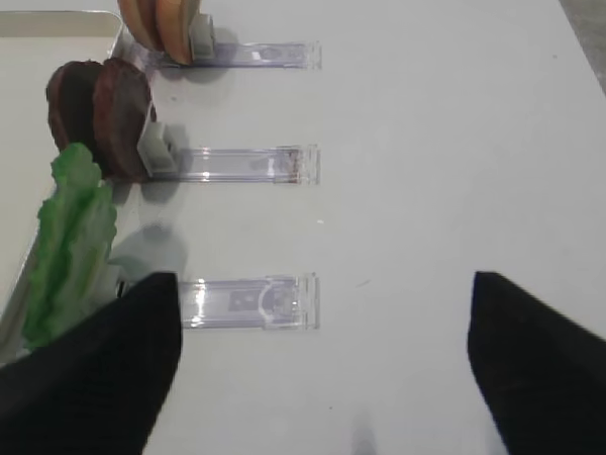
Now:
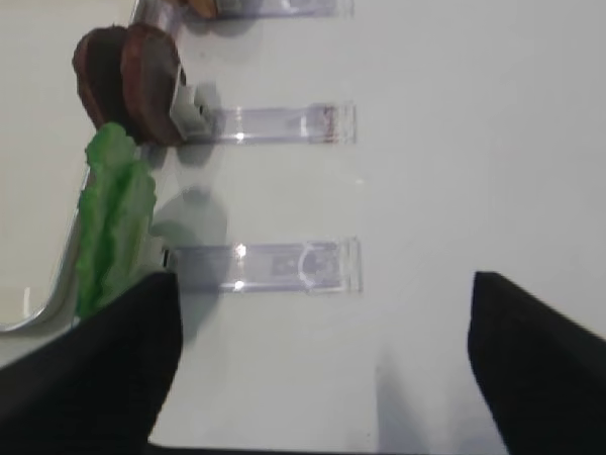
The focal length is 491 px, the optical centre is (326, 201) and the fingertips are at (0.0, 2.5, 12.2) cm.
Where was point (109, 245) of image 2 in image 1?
[66, 260]
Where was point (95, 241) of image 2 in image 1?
[52, 253]
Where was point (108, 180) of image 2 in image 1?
[70, 196]
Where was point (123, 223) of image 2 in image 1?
[81, 242]
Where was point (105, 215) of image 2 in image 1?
[65, 230]
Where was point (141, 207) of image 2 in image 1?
[101, 232]
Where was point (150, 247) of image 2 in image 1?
[106, 275]
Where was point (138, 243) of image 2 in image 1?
[95, 268]
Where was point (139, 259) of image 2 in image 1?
[94, 285]
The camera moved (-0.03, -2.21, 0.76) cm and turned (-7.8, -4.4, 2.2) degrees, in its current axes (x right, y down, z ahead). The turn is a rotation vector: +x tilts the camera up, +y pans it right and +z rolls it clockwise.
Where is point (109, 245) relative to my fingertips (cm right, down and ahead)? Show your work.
Same point in image 1: (66, 260)
Lens distortion: small
Without the rotation = (66, 260) rotated by (7.8, 4.4, -2.2) degrees = (115, 201)
Disparity in y = 201 - 245 = -44 px
Pixels from centre = 201 - 201 = 0 px
Depth = (focal length * move down - pixels from centre * move ahead) / disparity = (491 * (-2.21) - 0 * 0.76) / (-44) = (-1085.11 - 0) / (-44) = -1085.11 / (-44) = 24.7 cm
Right of the camera ≈ -10.8 cm
Down from the camera ≈ 2.2 cm
Offset = (right, down, depth) - fingertips = (-10.8, 2.2, 24.7) - (0.0, 2.5, 12.2) = (-10.8, -0.3, 12.5) cm
Between the fingers? no
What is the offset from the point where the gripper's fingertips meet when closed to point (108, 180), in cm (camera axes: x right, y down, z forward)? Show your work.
Same point in image 1: (70, 196)
Lens distortion: small
Without the rotation = (70, 196) rotated by (7.8, 4.4, -2.2) degrees = (113, 139)
Disparity in y = 139 - 180 = -41 px
Pixels from centre = 139 - 201 = -62 px
Depth = (focal length * move down - pixels from centre * move ahead) / disparity = (491 * (-2.21) - (-62) * 0.76) / (-41) = (-1085.11 - (-47.12)) / (-41) = -1037.99 / (-41) = 25.3 cm
Right of the camera = (x - centre x) * depth / focal length = (108 - 326) * 25.3 / 491 = -11.2 cm
Down from the camera = (y - centre y) * depth / focal length = (180 - 201) * 25.3 / 491 = -1.1 cm
Offset = (right, down, depth) - fingertips = (-11.2, -1.1, 25.3) - (0.0, 2.5, 12.2) = (-11.2, -3.6, 13.1) cm
Between the fingers? no
